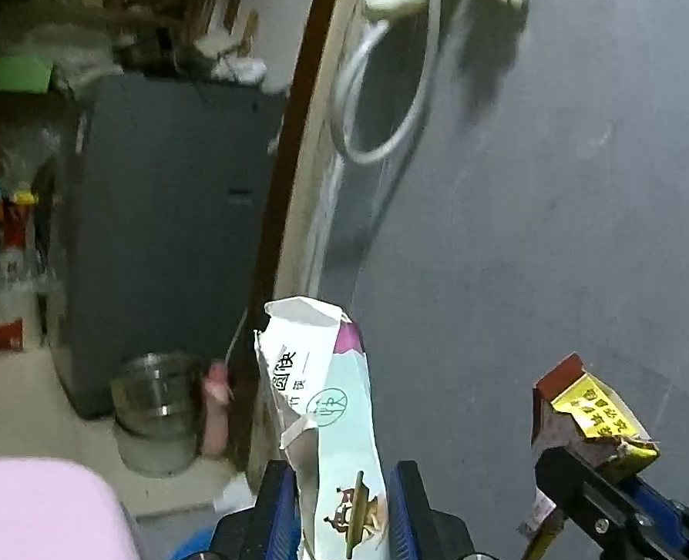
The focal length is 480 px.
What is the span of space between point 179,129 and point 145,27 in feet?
3.369

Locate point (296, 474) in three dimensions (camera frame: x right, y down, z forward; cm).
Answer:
(-1.3, 5.1, 11.5)

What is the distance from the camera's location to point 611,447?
5.08 inches

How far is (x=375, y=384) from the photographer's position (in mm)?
864

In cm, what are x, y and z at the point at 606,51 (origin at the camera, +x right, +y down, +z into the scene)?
(35.5, -33.1, 52.8)

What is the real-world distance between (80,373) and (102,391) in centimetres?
8.0

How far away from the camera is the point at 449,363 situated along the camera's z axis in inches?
28.95

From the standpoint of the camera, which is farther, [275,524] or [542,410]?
[542,410]

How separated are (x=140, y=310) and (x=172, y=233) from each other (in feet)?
0.655

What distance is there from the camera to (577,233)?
1.881ft

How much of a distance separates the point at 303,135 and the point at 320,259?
23.3cm

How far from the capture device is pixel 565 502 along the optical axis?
5.06 inches

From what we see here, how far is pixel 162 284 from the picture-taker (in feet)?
3.525

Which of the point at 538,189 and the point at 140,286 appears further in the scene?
the point at 140,286

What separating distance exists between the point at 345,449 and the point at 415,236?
71.3 cm

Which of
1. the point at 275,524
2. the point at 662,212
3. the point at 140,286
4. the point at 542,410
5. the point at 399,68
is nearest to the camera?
the point at 275,524

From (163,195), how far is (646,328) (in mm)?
979

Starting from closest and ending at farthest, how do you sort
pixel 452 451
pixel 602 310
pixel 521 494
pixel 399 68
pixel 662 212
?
pixel 662 212 < pixel 602 310 < pixel 521 494 < pixel 452 451 < pixel 399 68

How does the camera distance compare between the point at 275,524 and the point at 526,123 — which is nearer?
the point at 275,524

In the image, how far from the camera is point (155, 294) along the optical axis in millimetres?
1071

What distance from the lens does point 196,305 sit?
45.17 inches

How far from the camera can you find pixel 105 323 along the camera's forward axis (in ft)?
3.296

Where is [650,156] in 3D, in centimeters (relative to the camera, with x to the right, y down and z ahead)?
(37.8, -17.0, 48.9)
